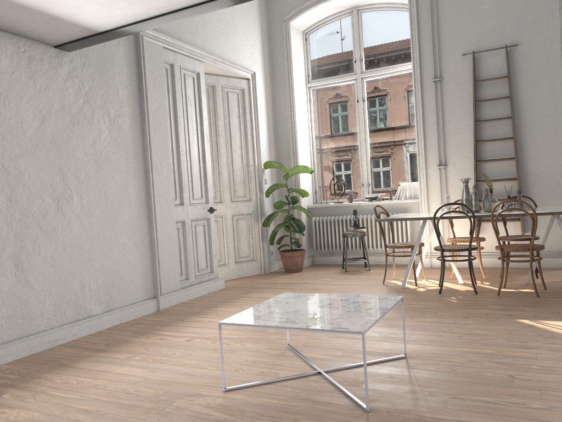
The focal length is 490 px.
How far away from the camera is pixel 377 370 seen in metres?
2.92

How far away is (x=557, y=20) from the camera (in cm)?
585

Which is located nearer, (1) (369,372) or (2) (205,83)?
(1) (369,372)

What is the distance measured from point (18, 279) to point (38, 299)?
24cm

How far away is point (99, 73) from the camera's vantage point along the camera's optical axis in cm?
450

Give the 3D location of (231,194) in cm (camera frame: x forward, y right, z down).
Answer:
(678, -68, -28)

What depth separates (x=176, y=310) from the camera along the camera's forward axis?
196 inches

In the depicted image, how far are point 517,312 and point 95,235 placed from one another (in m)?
3.70

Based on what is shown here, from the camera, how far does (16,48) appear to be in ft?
12.4

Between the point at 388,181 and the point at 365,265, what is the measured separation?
135cm

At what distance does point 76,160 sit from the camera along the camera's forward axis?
4227 mm

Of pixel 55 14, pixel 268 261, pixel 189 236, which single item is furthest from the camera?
pixel 268 261

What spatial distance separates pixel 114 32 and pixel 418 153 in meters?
4.32

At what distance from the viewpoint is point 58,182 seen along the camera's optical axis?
406cm

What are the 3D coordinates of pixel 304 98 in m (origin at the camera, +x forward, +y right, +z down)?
(7.78, 0.37, -1.86)

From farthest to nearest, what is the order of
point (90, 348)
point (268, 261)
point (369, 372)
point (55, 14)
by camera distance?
1. point (268, 261)
2. point (90, 348)
3. point (55, 14)
4. point (369, 372)

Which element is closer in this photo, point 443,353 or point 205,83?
point 443,353

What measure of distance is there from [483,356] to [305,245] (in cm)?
465

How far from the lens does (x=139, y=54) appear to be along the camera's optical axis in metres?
4.95

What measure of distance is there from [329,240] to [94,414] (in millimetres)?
5216

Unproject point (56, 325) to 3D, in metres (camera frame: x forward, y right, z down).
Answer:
(3.98, -1.84, 0.90)

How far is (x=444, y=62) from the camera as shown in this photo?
645 centimetres

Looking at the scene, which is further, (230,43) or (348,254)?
(348,254)
